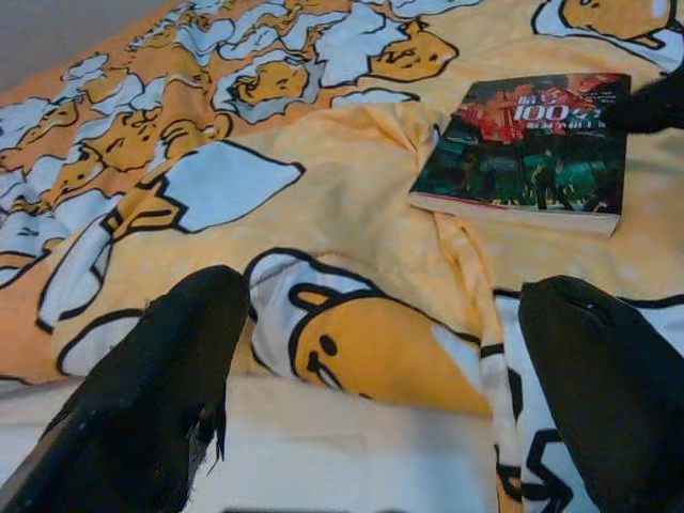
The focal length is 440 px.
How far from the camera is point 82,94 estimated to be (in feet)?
2.61

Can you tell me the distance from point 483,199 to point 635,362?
25.5 centimetres

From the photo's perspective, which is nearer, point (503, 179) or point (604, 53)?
point (503, 179)

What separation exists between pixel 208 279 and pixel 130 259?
0.24 metres

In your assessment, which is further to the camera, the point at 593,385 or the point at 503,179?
the point at 503,179

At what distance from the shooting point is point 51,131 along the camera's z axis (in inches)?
27.94

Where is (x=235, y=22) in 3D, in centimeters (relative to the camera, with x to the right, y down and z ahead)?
(-21.5, -45.6, 83.1)

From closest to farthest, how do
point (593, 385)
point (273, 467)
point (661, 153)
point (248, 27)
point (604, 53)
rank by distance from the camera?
point (593, 385) → point (273, 467) → point (661, 153) → point (604, 53) → point (248, 27)

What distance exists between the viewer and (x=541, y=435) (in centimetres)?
20.1

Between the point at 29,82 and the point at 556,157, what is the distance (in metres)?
1.09

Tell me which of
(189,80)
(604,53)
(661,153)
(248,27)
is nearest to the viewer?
(661,153)

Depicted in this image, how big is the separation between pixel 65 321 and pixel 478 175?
0.32 m

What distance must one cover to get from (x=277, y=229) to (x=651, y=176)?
25.8 cm

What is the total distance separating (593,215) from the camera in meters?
0.27

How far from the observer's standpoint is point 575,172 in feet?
1.00

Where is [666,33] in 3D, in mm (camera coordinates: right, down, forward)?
(311, -222, 424)

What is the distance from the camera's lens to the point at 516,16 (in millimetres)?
521

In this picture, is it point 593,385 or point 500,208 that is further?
point 500,208

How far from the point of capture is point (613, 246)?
0.26 meters

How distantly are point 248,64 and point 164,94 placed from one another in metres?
0.14

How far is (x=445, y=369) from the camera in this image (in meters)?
0.23

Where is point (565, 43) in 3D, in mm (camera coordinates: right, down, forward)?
(227, -225, 449)

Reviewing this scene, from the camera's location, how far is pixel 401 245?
31.3 centimetres
